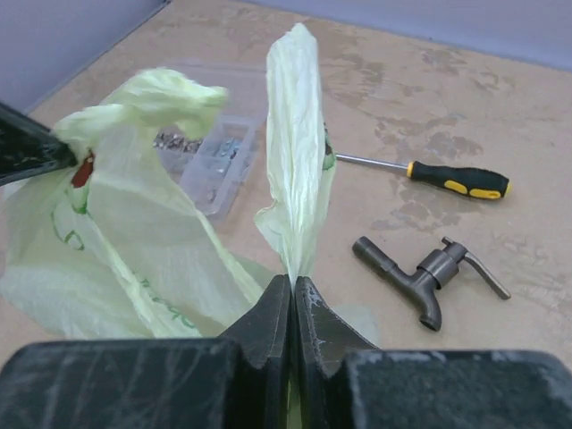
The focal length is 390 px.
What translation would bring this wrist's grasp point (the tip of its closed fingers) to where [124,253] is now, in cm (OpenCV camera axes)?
(-8.6, -0.8, 5.4)

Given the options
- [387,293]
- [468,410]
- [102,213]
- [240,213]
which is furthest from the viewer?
[240,213]

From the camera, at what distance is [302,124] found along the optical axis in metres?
0.167

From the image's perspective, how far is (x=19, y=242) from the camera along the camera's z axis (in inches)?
8.40

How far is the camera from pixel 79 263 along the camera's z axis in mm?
206

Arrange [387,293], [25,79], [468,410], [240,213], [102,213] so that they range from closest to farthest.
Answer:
[468,410] → [102,213] → [387,293] → [240,213] → [25,79]

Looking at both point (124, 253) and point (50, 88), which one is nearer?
point (124, 253)

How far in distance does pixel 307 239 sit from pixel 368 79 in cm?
44.8

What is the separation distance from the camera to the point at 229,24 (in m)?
0.658

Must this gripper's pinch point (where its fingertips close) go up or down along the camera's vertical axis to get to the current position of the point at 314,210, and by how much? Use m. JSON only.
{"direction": "up", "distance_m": 0.030}

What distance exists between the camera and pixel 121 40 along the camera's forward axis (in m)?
0.671

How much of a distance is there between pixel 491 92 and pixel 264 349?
52.9 centimetres

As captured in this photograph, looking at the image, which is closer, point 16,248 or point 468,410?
point 468,410

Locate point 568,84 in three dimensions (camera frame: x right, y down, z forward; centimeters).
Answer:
(36.4, -16.8, 48.4)

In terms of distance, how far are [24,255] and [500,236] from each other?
0.390 meters

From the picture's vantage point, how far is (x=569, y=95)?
47.3 cm

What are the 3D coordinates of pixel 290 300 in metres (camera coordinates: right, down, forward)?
(0.002, 0.025, 0.115)

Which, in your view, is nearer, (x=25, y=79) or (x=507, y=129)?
(x=507, y=129)

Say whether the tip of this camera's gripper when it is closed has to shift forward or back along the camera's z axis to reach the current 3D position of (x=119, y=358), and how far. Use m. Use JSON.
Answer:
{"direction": "back", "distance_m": 0.115}

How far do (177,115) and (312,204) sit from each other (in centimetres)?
8.1

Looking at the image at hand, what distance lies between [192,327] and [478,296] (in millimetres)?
270

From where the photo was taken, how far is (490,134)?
1.481ft

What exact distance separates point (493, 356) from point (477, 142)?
0.473 meters

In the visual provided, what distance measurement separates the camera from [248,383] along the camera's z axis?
0.139 ft

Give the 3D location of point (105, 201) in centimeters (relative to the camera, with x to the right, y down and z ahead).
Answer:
(-9.2, -0.7, 20.0)

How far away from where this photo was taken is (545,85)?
488 millimetres

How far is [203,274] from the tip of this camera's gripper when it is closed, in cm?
6.2
